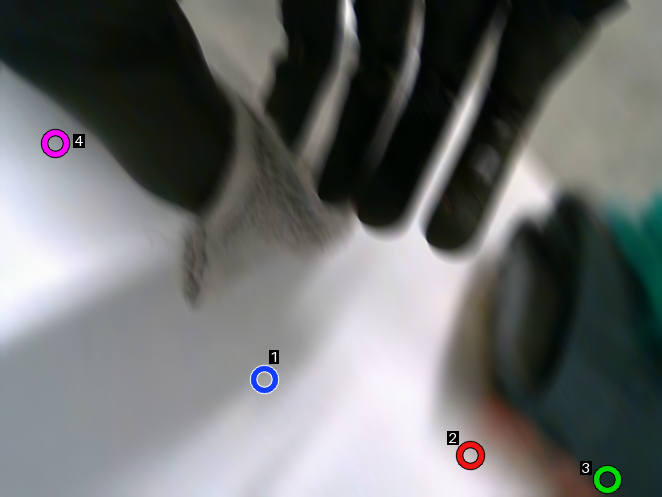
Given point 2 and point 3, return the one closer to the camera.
That would be point 3.

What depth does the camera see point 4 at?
About 8.5 inches.

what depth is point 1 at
Roughly 8.8 inches from the viewpoint.

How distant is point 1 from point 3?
My estimate is 7.7 inches.

